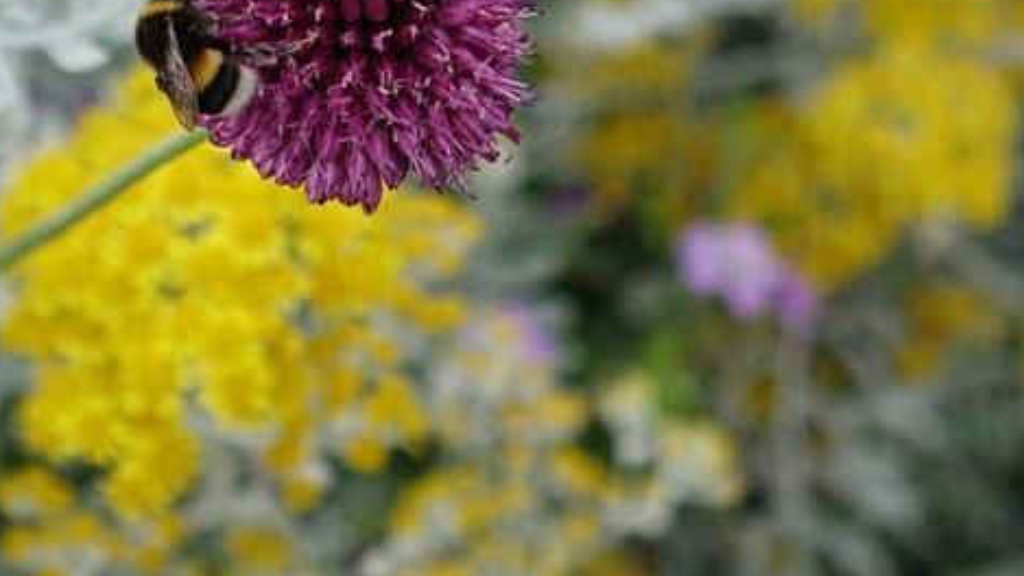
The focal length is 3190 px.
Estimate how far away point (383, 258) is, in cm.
40.6
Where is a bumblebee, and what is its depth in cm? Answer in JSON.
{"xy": [191, 60], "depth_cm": 30.6}
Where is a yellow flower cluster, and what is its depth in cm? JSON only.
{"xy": [221, 317], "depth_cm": 38.7}
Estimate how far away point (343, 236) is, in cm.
39.9
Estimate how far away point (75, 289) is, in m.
0.390
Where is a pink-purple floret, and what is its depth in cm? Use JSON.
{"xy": [365, 9], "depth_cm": 31.3}
